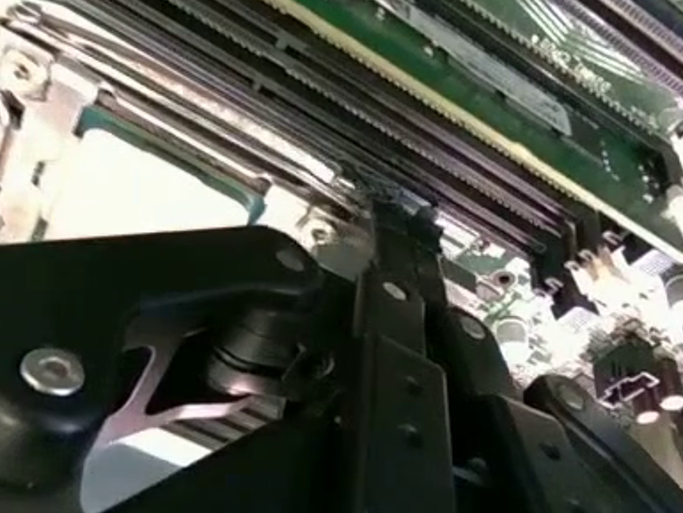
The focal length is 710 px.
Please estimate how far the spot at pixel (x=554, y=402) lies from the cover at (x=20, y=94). 11.9 cm.
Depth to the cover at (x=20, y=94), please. 14.4 cm.
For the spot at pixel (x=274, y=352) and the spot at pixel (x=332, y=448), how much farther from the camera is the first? 3.0 cm.
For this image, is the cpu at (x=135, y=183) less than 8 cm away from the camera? No.
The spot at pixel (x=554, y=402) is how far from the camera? 11.4 cm.
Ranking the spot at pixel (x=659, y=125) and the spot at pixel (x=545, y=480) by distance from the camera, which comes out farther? The spot at pixel (x=659, y=125).
